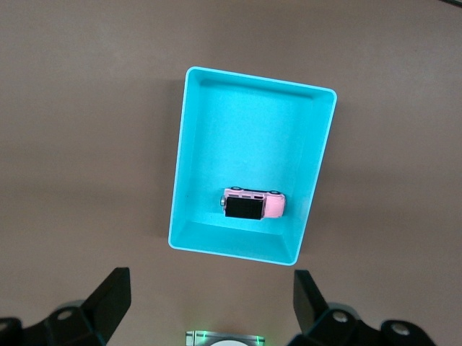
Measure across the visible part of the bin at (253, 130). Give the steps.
True size ≈ 23.3 cm
Edges: (177, 156), (317, 177)
Apparent size = √((317 - 177)² + (177 - 156)²) = 142 px
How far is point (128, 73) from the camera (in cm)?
51.4
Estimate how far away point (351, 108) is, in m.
0.519
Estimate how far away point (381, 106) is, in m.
0.516
